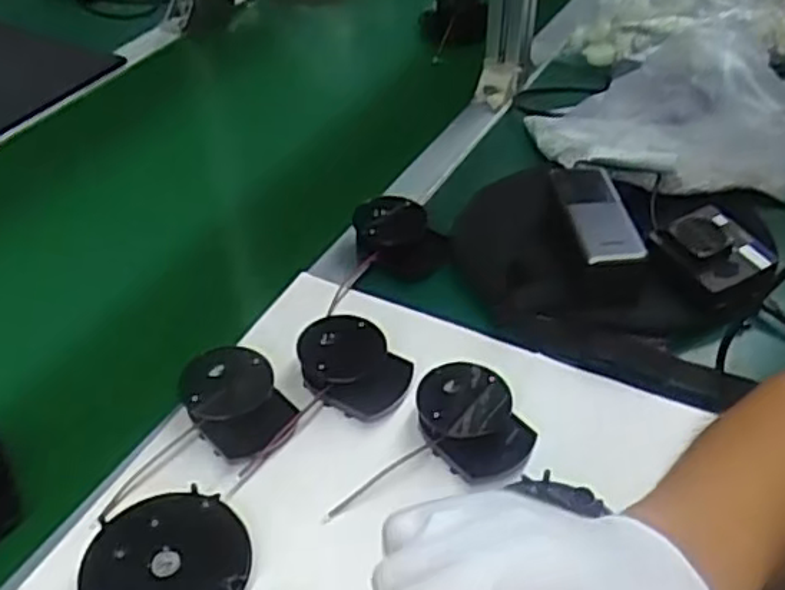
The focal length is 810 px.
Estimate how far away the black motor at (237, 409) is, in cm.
56.0
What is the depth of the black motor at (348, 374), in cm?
58.3
